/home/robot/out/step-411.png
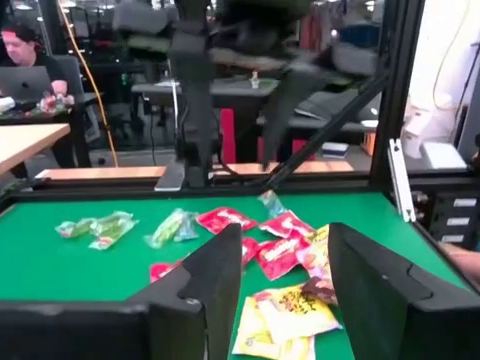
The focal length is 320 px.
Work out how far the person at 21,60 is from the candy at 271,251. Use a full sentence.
The real-world distance between the person at 21,60 and the candy at 271,251 is approximately 93.7 inches.

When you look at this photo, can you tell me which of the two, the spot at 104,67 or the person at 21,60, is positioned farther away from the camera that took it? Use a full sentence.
For the spot at 104,67 versus the person at 21,60, the deeper object is the spot at 104,67.

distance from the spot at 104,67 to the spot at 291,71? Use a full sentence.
The segment joining the spot at 104,67 and the spot at 291,71 has a length of 133.7 inches.

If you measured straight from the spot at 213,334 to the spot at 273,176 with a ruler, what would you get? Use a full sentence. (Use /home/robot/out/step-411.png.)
Going straight from the spot at 213,334 to the spot at 273,176 covers 22.8 inches.

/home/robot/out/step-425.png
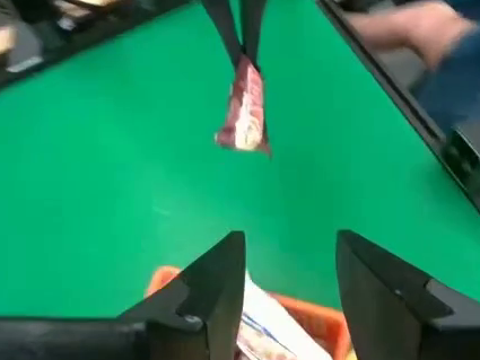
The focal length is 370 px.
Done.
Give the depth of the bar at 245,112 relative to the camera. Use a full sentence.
Along the camera's viewing axis, the bar at 245,112 is 10.3 inches out.

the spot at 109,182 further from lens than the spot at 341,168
yes

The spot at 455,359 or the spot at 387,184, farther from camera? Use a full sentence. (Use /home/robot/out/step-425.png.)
Of the spot at 455,359 and the spot at 387,184, the one farther from the camera is the spot at 387,184.

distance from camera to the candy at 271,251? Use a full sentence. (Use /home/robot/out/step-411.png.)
The z-distance from the camera to the candy at 271,251 is 17.9 inches.

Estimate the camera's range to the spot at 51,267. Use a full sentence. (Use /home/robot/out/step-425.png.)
The estimated depth of the spot at 51,267 from the camera is 15.5 inches.

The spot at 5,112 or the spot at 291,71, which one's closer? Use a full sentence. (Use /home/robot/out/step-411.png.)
When the spot at 291,71 and the spot at 5,112 are compared by distance to the camera, the closer is the spot at 291,71.

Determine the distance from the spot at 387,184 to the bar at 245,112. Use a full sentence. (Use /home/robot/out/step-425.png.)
The estimated distance from the bar at 245,112 to the spot at 387,184 is 6.5 inches.

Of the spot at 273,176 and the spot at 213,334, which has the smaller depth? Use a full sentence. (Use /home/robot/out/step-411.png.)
Looking at the spot at 273,176 and the spot at 213,334, the camera sits closer to the spot at 213,334.

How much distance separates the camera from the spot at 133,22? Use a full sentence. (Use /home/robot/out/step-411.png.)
The spot at 133,22 sits 8.3 inches from the camera.

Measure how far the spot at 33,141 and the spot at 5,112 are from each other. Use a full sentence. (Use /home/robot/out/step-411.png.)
The actual distance between the spot at 33,141 and the spot at 5,112 is close to 41.1 inches.

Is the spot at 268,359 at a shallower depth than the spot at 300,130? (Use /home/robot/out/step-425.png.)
yes

